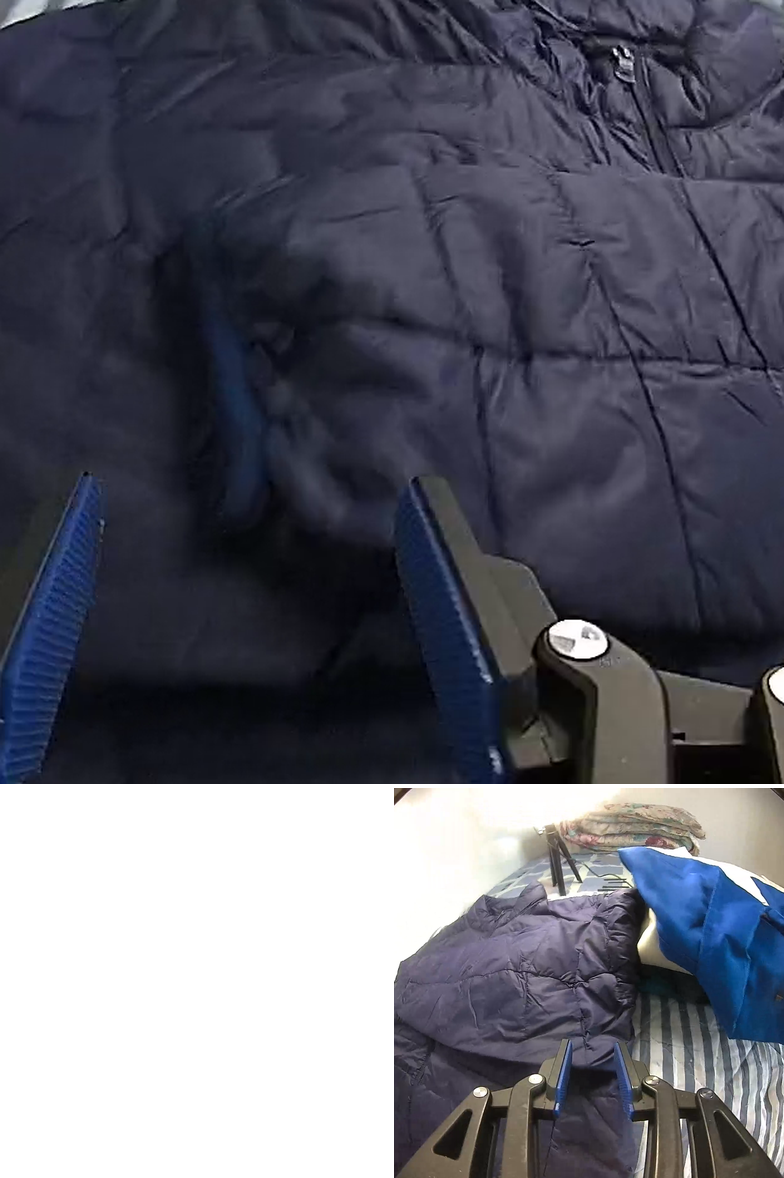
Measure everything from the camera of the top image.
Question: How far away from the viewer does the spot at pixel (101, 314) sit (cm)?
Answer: Approximately 20.3 centimetres.

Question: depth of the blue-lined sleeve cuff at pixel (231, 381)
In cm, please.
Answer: Roughly 19.6 centimetres from the viewpoint.

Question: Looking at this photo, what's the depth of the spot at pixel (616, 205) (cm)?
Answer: Close to 28.6 centimetres.

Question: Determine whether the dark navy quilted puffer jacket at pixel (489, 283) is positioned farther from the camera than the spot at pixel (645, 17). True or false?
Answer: false

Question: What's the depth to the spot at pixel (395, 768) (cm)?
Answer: It's roughly 16.0 centimetres from the lens.

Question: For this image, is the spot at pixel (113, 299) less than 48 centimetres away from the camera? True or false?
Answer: true

